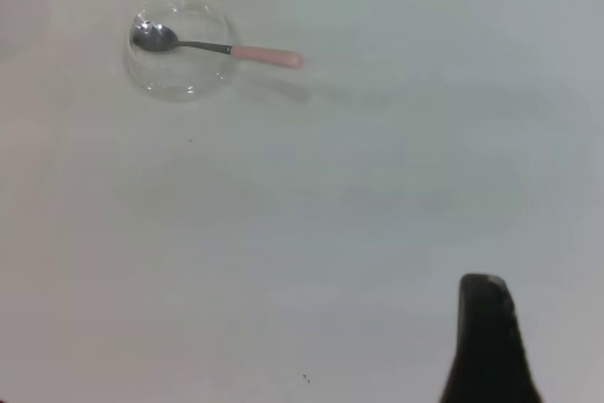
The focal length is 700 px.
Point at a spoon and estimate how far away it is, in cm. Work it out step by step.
Pixel: (153, 37)
Edges: (132, 32), (299, 68)
Apparent size = √((299 − 132)² + (68 − 32)²) = 171 px
Physical size ≈ 13.5 cm
Distance from the camera = focal length × physical size ÷ apparent size = 700 × 13.5 ÷ 171 = 55.3 cm
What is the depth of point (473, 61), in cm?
56.1
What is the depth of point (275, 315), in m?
0.46
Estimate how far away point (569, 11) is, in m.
0.59
